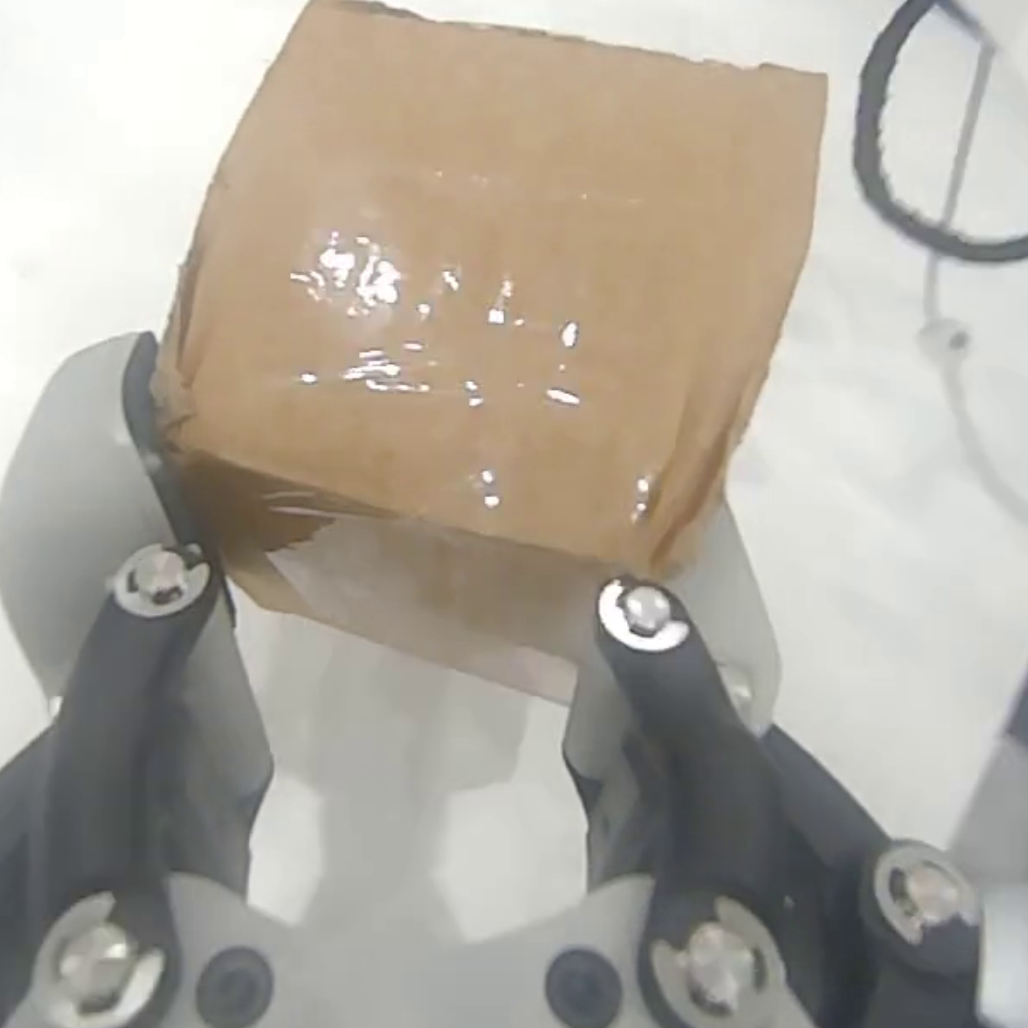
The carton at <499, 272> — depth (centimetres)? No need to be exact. Roughly 11 cm from the viewpoint.
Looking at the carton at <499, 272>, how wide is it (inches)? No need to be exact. 3 in, roughly.
